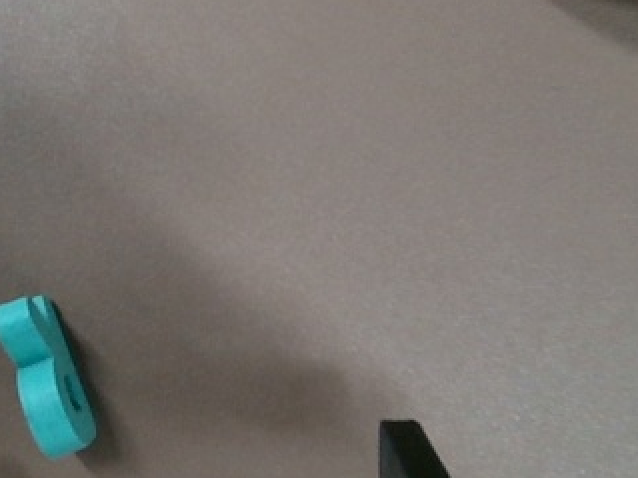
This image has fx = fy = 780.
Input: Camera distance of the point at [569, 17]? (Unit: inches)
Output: 7.5in
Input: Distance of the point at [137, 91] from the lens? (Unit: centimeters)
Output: 18.0cm
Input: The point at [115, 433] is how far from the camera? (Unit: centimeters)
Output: 17.6cm
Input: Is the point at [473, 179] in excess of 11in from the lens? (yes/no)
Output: no
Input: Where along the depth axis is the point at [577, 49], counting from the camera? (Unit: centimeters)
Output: 19.1cm
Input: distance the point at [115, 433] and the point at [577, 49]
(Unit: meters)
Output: 0.141m
